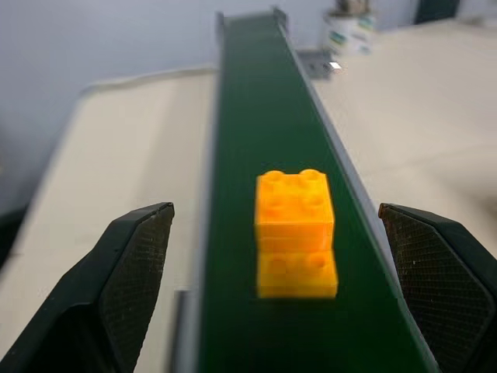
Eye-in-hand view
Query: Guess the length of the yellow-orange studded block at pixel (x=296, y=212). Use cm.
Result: 4.7 cm.
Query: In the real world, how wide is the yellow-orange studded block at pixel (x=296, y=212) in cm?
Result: 2.7 cm.
